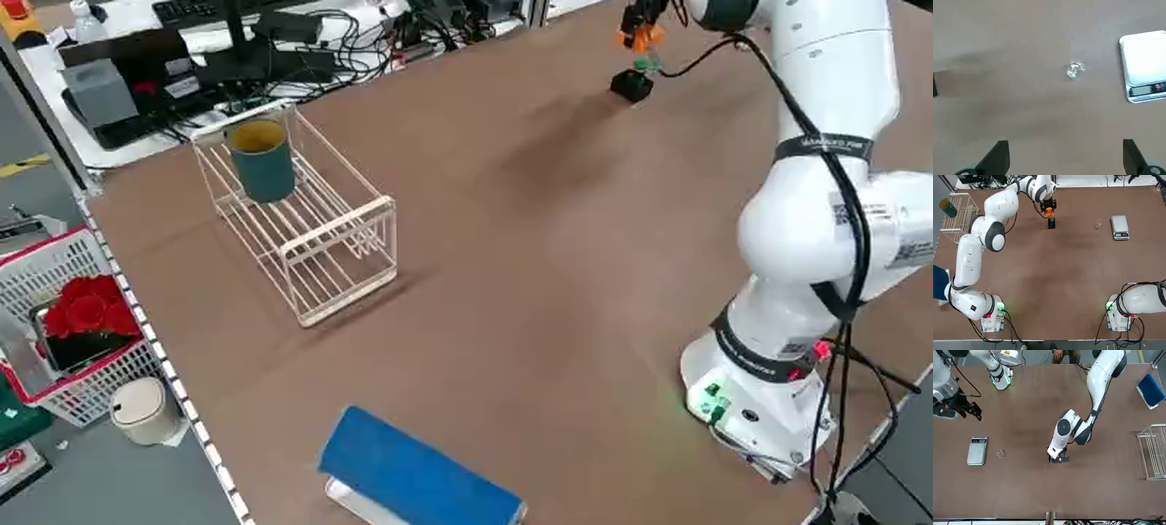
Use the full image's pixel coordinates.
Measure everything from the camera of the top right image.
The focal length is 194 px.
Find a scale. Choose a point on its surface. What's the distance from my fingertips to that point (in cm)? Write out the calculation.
Where the fingertips would meet: pixel (1067, 140), depth ≈ 15.6 cm
Scale: pixel (1148, 66), depth ≈ 56.6 cm
Ahead = object depth - fingertip depth = 56.6 - 15.6 = 41.0 cm
Right of the fingertips ≈ 21.2 cm
Down from the fingertips ≈ -7.3 cm
Straight-line distance = sqrt(ahead^2 + right^2 + down^2) = sqrt(41.0^2 + 21.2^2 + (-7.3)^2) = 46.7 cm
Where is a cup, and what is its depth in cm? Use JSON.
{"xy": [1074, 70], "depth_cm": 59.5}
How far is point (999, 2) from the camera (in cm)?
58.6
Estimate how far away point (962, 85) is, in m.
0.60
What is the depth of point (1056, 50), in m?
0.59
